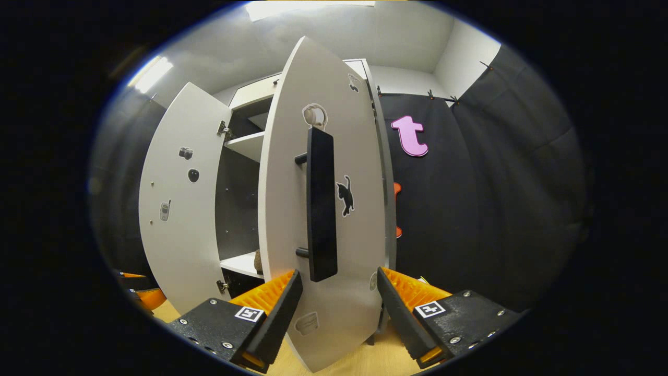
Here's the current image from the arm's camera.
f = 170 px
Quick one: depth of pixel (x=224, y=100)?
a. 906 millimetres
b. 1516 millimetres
b
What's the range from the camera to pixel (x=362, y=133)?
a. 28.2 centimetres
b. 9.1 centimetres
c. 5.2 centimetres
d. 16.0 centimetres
a
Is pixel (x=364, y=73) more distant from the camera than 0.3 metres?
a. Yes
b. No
a
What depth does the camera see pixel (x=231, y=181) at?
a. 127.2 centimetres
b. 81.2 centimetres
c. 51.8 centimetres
c
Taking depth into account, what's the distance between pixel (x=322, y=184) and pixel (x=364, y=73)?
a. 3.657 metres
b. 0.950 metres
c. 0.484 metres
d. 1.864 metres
c
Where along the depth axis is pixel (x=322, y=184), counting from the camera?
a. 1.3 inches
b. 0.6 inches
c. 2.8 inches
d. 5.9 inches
d
